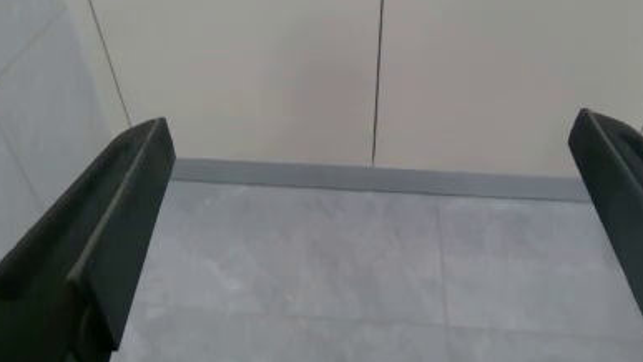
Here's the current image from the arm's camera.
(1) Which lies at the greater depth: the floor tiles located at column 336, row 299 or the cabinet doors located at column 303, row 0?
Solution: floor tiles
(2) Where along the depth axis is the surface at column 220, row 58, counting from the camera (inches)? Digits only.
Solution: 30.7
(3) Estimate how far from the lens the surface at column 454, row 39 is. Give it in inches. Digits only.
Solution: 28.7
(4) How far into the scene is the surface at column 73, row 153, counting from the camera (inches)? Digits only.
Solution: 31.1
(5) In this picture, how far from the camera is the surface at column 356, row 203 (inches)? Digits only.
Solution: 39.9
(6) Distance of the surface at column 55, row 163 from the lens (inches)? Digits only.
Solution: 29.4
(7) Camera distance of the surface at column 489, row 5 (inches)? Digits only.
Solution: 27.1
